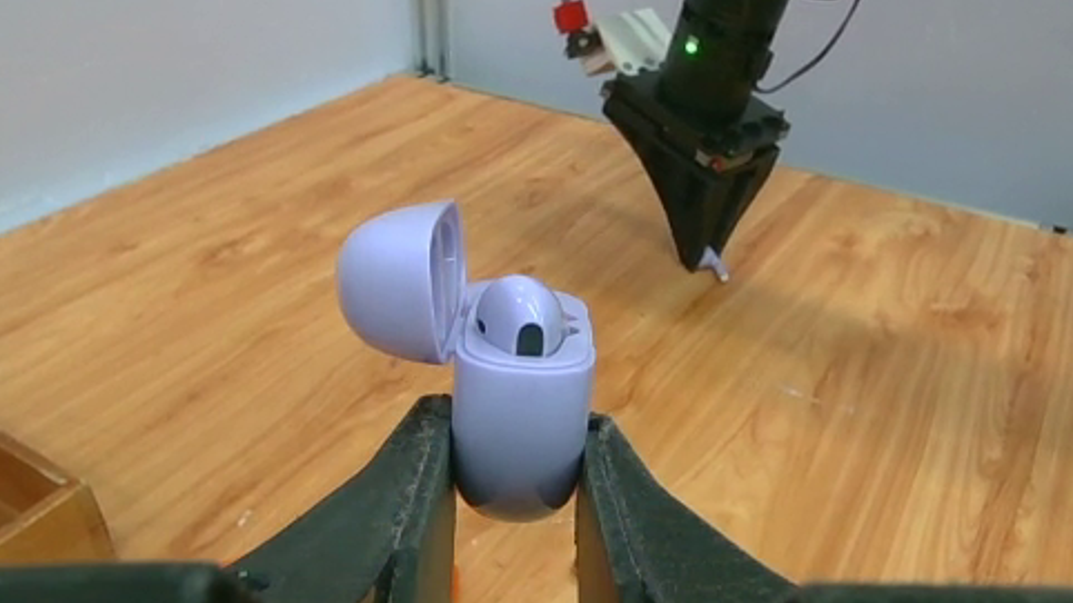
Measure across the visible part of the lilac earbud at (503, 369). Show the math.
True size: about 4.6 cm
Endpoints: (398, 209), (575, 479)
Size in pixels = sqrt((575 - 398)^2 + (479 - 209)^2) = 323 px
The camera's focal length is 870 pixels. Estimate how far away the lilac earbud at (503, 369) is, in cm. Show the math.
Distance from the camera = focal length * true size / size in pixels = 870 * 4.6 / 323 = 12.4 cm
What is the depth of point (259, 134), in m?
0.78
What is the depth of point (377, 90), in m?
0.88
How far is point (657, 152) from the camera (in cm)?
55.0
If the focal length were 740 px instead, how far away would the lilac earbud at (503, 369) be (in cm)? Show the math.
Distance from the camera = focal length * true size / size in pixels = 740 * 4.6 / 323 = 10.5 cm
